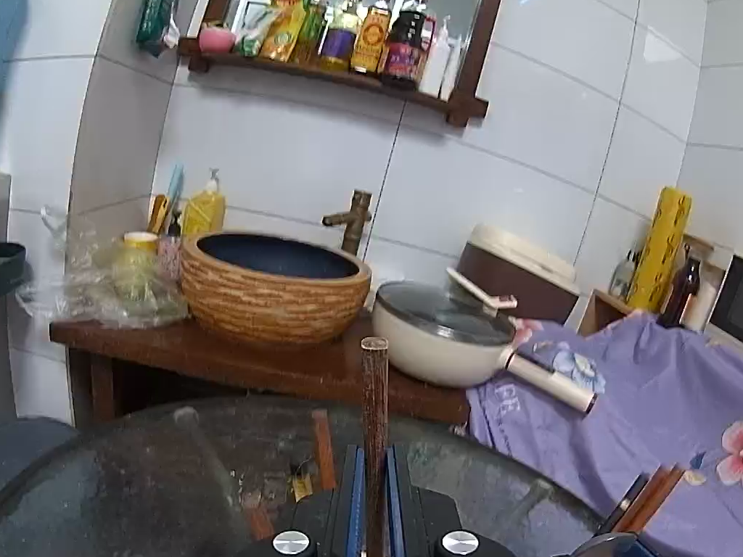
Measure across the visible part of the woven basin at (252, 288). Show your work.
Actual span ≈ 34.3 cm
Edges: (181, 278), (362, 303)
Span in the image = √((362 - 181)² + (303 - 278)²) = 183 px
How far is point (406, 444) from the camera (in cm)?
63.9
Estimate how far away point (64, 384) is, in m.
0.76
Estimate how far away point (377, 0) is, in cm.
84.0
